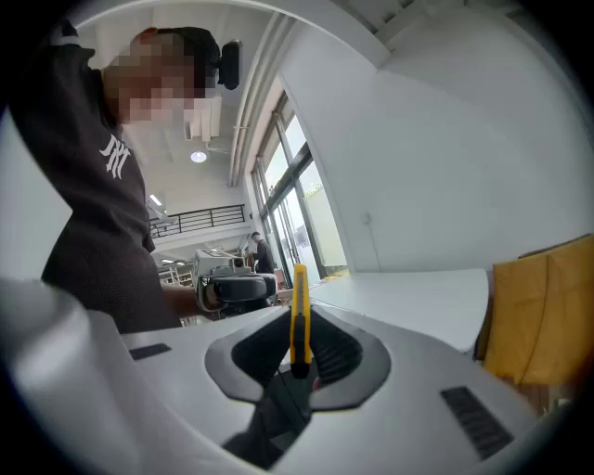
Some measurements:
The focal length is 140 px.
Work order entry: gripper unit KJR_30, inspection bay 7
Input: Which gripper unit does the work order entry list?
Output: The work order entry lists gripper unit KJR_30.
Input: Quick one: depth of the spot at pixel x=187, y=250? (Unit: m) Reply in plain English.
Output: It's 5.67 m away.
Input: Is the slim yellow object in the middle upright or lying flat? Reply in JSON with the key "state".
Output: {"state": "upright"}
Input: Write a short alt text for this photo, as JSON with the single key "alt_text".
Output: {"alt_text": "Fisheye view from a gripper in a bright white room, with a person in dark clothing on the left and a white table on the right"}
Input: Tell me how far into the scene the utility knife at x=300, y=305 sits, measured from the camera. (Unit: m) Reply in plain English.
Output: Approximately 0.11 m.
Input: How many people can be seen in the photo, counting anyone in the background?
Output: Two people can be seen.
